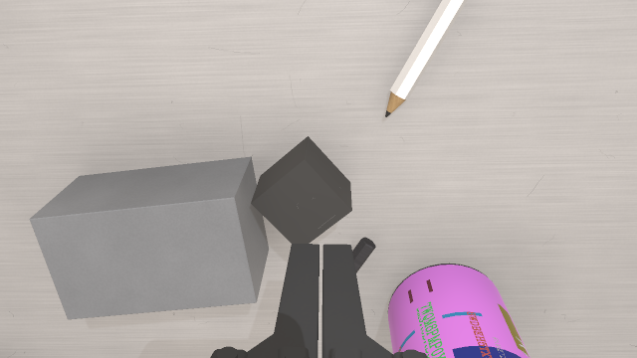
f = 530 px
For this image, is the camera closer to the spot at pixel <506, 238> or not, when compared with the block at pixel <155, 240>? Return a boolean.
false
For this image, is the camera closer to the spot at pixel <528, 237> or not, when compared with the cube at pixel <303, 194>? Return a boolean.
false
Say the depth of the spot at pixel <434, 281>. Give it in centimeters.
I'd say 22.9 cm.
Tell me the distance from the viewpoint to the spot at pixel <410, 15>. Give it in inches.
The camera is 8.0 in from the spot at pixel <410, 15>.
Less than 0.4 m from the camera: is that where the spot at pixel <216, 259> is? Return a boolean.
true
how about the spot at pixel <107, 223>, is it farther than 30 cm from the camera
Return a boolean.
false
